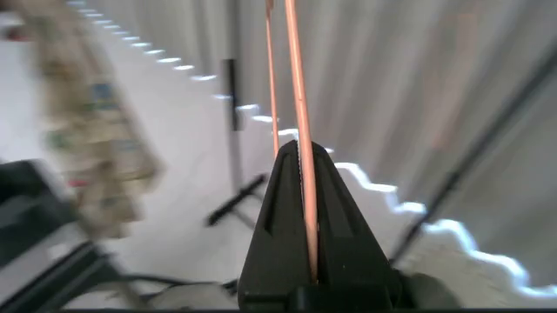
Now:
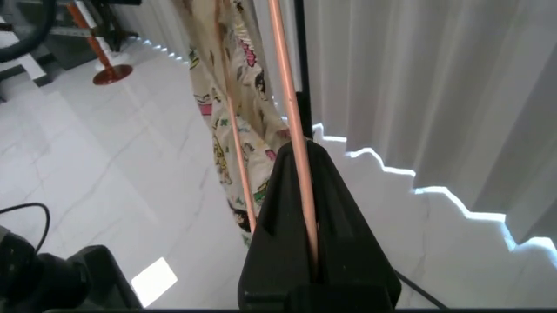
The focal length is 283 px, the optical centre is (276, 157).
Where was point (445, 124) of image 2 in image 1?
[351, 108]
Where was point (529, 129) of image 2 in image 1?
[407, 115]
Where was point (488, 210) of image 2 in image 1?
[379, 182]
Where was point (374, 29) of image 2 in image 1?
[301, 20]
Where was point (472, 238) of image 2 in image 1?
[365, 204]
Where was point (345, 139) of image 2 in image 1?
[273, 119]
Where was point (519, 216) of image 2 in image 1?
[399, 186]
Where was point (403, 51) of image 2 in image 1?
[322, 42]
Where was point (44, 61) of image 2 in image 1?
out of view
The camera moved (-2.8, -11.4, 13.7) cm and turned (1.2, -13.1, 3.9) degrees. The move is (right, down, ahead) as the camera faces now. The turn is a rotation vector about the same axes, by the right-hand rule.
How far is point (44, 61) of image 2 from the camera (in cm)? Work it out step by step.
Same point in image 1: out of view, so can't triangulate
Depth by eye ≈ 292.6 cm
